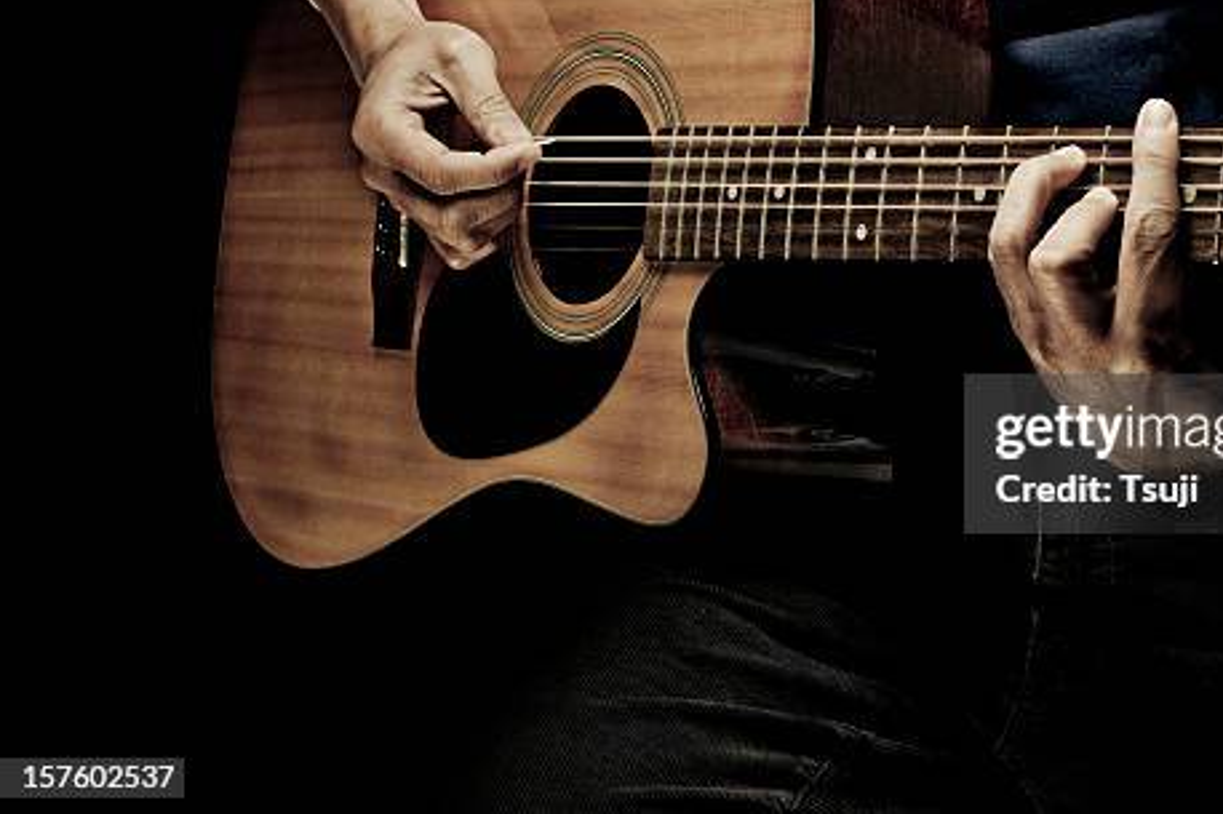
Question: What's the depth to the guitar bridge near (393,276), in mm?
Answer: 1068

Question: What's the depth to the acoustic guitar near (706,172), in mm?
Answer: 940

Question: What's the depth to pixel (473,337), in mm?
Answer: 1035

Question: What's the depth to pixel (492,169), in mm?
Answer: 995

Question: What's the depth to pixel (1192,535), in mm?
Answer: 919

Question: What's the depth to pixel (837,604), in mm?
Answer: 993

